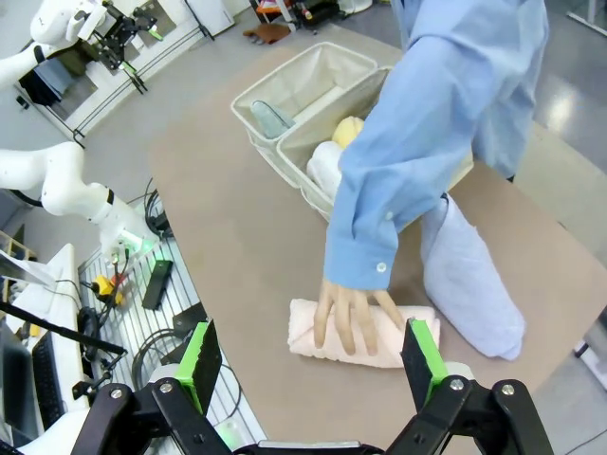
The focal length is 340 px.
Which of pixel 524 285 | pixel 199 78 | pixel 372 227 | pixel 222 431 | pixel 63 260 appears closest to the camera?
pixel 372 227

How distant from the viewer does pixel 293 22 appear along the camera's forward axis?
111.68 inches

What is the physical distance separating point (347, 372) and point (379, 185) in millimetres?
298

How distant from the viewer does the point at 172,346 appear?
2.597 feet

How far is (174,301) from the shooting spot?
87.4 cm

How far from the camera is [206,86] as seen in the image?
2925 mm

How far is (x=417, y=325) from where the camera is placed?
12.5cm

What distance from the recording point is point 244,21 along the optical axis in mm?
3508

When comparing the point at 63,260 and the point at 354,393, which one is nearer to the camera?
the point at 354,393

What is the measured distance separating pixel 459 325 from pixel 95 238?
280.9 cm

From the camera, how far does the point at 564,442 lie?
0.808 metres

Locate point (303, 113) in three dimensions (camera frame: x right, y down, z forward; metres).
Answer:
(-0.004, -0.303, 0.826)

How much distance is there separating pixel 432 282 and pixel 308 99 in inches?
22.46

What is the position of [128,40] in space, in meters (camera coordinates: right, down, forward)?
(-0.378, -0.417, 0.587)

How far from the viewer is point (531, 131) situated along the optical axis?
1555 mm

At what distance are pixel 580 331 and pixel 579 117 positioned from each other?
1.839 metres

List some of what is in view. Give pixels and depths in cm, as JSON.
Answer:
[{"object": "white roll", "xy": [327, 166], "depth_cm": 60.1}, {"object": "blue triangle", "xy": [469, 279], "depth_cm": 39.3}]

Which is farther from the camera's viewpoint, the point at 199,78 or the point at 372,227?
the point at 199,78
